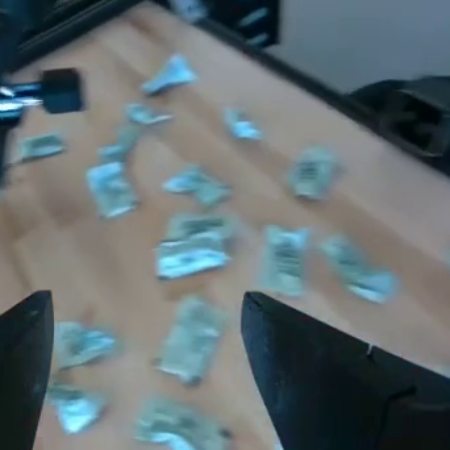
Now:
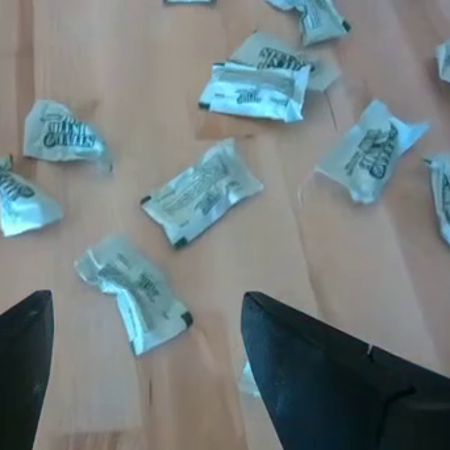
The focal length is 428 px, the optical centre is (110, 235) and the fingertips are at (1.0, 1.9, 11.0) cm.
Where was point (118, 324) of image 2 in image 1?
out of view
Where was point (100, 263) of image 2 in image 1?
[147, 422]
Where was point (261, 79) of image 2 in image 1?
[190, 245]
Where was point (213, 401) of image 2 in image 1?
out of view
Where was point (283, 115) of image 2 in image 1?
[217, 261]
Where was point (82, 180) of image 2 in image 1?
[107, 369]
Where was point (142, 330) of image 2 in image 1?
out of view
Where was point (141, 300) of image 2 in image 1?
[187, 436]
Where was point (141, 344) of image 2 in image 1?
out of view
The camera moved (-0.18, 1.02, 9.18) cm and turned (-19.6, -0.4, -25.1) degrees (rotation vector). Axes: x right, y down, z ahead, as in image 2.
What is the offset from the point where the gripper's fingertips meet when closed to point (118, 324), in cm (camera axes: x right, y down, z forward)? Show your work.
Same point in image 1: out of view, so can't triangulate
Depth by eye ≈ 20.1 cm
Right of the camera = (x - centre x) × depth / focal length = (118 - 110) × 20.1 / 428 = 0.4 cm
Down from the camera = (y - centre y) × depth / focal length = (324 - 235) × 20.1 / 428 = 4.2 cm
From the fingertips = (right, down, depth) - fingertips = (0.4, 4.2, 20.1) - (1.0, 1.9, 11.0) = (-0.6, 2.3, 9.1) cm
If I closed now, would that point be between the fingertips? no
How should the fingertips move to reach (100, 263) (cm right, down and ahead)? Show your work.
Same point in image 1: (147, 422)
Lens distortion: small
Corrected for the turn = (147, 422) rotated by (19.6, 0.4, 25.1) degrees = (101, 268)
Parallax in y = 268 - 263 = 5 px, too small to triangulate
Depth by eye ≈ 20.7 cm
Right of the camera = (x - centre x) × depth / focal length = (100 - 110) × 20.7 / 428 = -0.5 cm
Down from the camera = (y - centre y) × depth / focal length = (263 - 235) × 20.7 / 428 = 1.4 cm
From the fingertips = (right, down, depth) - fingertips = (-0.5, 1.4, 20.7) - (1.0, 1.9, 11.0) = (-1.5, -0.5, 9.7) cm
If I closed now, would that point be between the fingertips? no
